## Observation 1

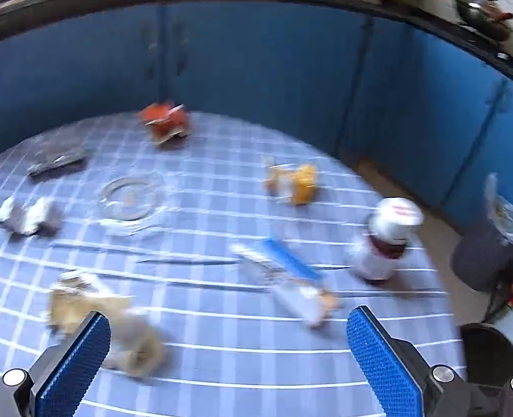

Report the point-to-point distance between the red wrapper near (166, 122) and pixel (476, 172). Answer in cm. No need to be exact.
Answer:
That's roughly 127 centimeters.
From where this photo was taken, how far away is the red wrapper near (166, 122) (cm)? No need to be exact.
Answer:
It's roughly 34 centimeters from the lens.
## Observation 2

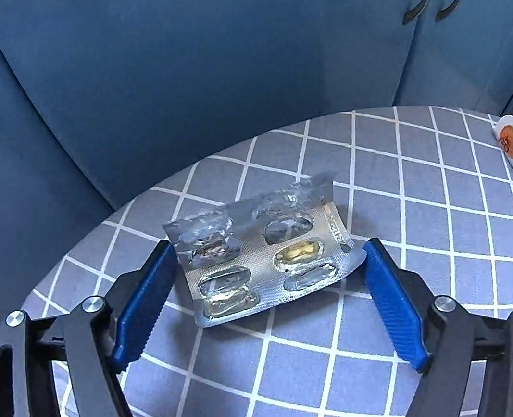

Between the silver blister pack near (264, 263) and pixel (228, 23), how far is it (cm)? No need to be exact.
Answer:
The distance is about 15 centimeters.
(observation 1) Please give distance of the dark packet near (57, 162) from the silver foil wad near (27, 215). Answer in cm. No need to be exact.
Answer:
Approximately 8 centimeters.
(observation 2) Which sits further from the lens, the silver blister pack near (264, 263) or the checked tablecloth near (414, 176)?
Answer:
The more distant is the checked tablecloth.
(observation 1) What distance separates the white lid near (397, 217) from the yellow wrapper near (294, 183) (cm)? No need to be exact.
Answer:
It's about 10 centimeters.
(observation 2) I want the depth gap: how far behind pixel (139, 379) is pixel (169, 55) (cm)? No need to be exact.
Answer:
That's about 6 centimeters.
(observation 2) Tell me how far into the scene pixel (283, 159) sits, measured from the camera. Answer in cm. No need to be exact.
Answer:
Pixel (283, 159) sits about 15 centimeters away.
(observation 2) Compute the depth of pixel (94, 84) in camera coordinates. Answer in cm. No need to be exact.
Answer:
Its depth is about 16 centimeters.
